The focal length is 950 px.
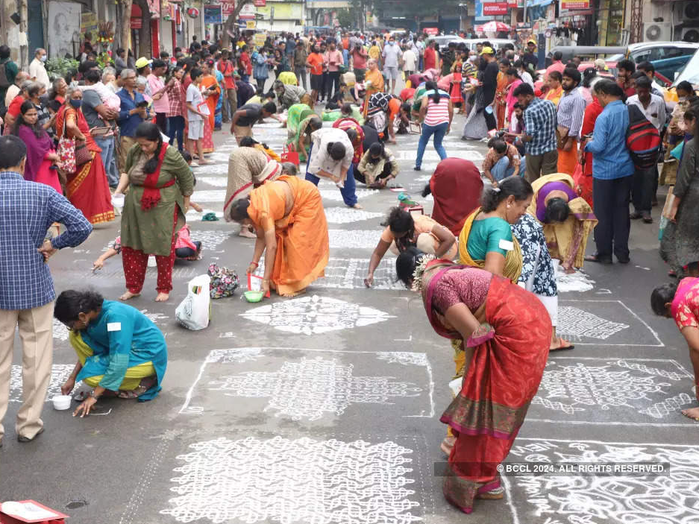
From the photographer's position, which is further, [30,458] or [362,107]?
[362,107]

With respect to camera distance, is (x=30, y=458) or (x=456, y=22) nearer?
(x=30, y=458)

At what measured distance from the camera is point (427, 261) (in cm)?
493

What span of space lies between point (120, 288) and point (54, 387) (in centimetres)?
245

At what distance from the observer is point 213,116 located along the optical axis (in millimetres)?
18399

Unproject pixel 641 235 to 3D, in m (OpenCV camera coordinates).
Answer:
(3.29, -0.30, 10.77)

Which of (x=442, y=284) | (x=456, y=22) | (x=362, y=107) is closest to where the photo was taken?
(x=442, y=284)

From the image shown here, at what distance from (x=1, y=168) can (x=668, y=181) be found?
8763 millimetres

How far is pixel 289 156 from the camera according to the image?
11.7 m

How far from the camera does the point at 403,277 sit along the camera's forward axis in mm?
5316

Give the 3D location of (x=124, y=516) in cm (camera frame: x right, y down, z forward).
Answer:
(-106, 120, 444)

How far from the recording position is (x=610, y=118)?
9.04 m

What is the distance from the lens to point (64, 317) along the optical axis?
519 cm

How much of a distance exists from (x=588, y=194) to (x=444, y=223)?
3.02 m

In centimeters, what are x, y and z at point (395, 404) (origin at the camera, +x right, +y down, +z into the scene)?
(28, 88, 586)

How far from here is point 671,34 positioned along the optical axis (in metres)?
28.9

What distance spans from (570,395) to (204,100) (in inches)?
412

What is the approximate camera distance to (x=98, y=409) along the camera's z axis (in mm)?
5703

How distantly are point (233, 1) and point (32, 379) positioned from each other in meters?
36.1

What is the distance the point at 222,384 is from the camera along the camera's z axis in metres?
6.18

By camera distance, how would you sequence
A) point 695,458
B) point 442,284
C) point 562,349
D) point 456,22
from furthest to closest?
point 456,22, point 562,349, point 695,458, point 442,284

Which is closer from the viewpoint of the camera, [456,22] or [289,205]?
[289,205]

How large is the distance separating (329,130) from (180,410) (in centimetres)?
634
